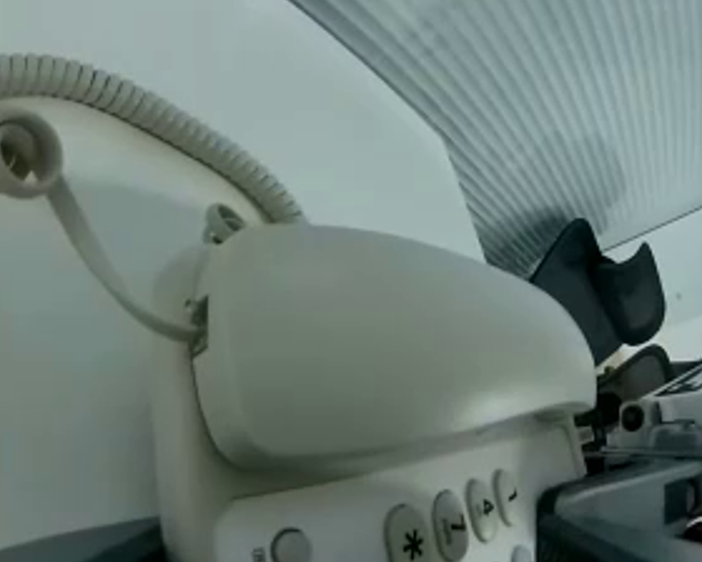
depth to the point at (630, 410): 19.7 centimetres
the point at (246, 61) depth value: 23.0 centimetres
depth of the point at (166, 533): 7.0 centimetres
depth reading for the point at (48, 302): 10.2 centimetres
